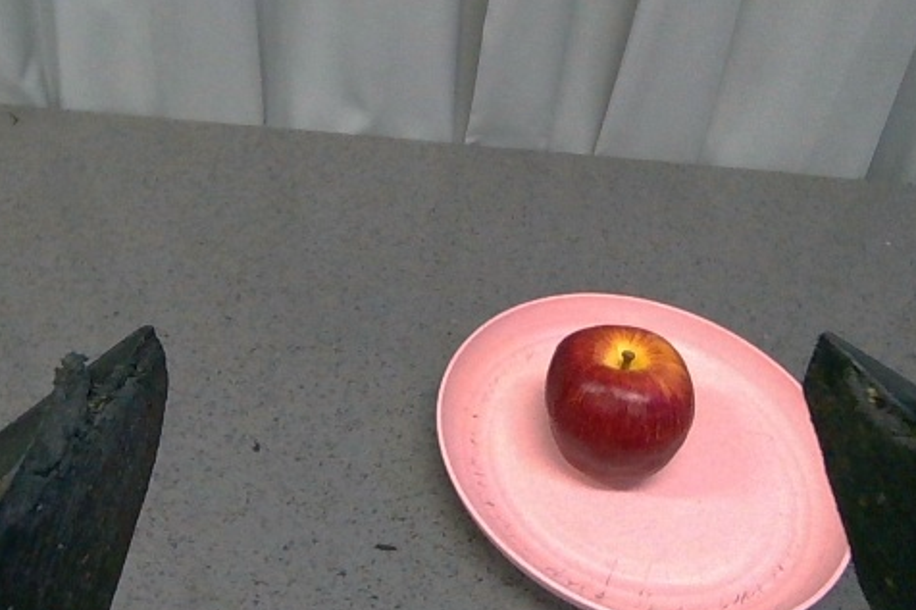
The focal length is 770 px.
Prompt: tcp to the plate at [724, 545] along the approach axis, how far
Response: 17.6 cm

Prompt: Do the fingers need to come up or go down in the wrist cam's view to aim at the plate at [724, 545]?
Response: down

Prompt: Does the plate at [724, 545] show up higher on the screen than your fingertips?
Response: no

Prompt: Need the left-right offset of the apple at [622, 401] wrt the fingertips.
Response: 9.7 cm right

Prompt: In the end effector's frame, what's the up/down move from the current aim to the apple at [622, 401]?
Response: 20.5 cm down

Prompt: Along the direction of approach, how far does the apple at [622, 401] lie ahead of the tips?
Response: 20.6 cm

